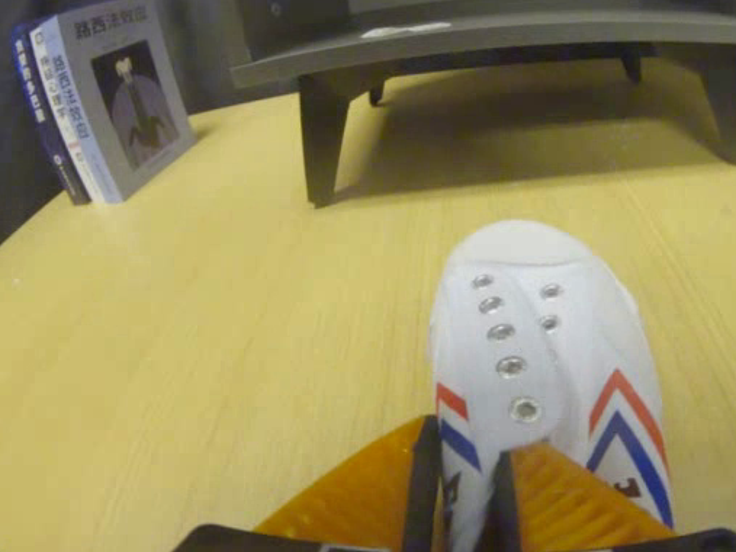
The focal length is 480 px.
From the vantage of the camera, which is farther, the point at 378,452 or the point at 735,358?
the point at 735,358

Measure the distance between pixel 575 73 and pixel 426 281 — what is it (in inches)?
19.18

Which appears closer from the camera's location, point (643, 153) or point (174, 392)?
point (174, 392)

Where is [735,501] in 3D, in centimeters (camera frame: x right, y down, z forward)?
(12.6, 10.3, 11.8)

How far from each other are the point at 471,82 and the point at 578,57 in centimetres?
19.1

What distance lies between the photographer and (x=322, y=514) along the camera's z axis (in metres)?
0.098

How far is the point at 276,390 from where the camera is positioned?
0.228 m

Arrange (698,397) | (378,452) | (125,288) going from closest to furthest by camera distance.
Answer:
(378,452) → (698,397) → (125,288)

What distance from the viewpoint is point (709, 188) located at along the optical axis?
27.5 centimetres

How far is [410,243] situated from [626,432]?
205 millimetres

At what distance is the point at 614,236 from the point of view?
26.1 centimetres

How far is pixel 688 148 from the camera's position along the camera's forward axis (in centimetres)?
32.6

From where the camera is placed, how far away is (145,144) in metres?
0.522

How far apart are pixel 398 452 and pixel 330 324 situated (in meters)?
0.136

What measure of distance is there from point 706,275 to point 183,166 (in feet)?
1.814

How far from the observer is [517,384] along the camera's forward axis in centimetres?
13.8

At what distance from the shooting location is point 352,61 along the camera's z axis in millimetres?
266

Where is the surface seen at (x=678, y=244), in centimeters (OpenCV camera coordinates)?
(18.3, -1.9, 24.0)

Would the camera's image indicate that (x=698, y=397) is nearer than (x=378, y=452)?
No

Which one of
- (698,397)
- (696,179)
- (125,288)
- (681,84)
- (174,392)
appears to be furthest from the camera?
(681,84)

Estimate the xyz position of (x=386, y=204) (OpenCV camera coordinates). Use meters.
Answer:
(0.013, -0.061, 0.351)

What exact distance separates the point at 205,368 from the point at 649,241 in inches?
10.70

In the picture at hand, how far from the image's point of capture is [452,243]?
293 millimetres
